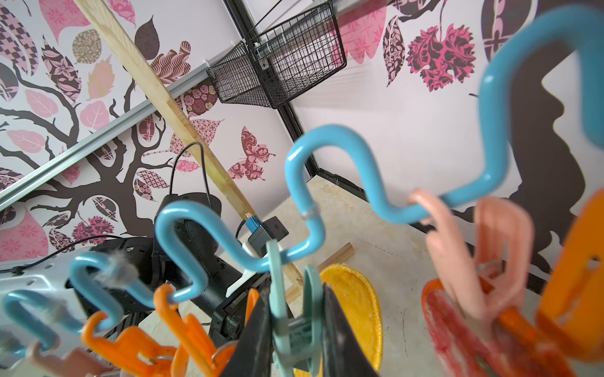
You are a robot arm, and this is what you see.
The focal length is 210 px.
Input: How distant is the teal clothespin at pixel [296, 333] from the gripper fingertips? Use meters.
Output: 0.012 meters.
